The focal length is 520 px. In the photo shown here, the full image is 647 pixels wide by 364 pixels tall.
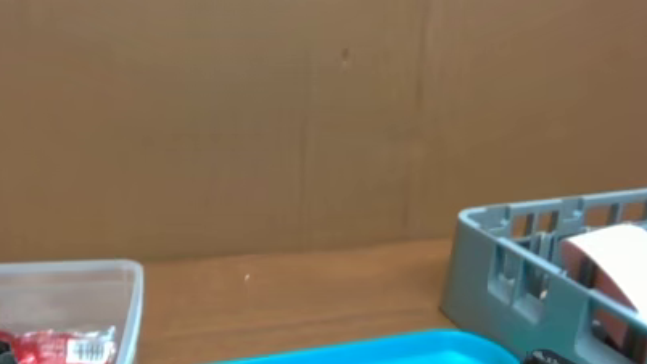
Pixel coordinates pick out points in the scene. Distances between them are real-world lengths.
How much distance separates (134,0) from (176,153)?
0.564 ft

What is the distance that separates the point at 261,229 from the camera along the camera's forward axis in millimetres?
652

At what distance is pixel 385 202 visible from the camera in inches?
27.23

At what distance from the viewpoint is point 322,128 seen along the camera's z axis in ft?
2.085

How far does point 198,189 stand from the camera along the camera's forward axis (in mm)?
614

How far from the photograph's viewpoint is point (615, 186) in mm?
797

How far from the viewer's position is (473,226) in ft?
1.652

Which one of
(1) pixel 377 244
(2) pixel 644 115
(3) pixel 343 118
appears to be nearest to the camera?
(3) pixel 343 118

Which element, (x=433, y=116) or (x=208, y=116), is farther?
(x=433, y=116)

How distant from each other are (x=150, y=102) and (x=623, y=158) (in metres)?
0.657

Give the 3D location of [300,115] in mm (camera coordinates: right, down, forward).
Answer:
(-29, -79, 622)

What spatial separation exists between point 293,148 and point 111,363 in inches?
13.20

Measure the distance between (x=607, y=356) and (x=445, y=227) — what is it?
1.166ft

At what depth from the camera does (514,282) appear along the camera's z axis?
1.513 feet

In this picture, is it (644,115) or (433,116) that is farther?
(644,115)

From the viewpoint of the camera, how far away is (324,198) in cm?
66.4

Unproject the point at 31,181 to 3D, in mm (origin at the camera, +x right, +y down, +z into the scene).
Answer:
(-329, -1, 557)

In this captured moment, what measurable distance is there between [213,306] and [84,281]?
177mm

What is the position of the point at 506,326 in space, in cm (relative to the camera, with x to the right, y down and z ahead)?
(15.5, 12.4, 46.5)

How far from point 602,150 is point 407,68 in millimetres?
327

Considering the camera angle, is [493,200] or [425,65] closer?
[425,65]

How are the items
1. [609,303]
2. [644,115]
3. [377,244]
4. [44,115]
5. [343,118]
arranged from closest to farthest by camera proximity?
1. [609,303]
2. [44,115]
3. [343,118]
4. [377,244]
5. [644,115]

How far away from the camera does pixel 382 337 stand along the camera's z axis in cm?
49.8
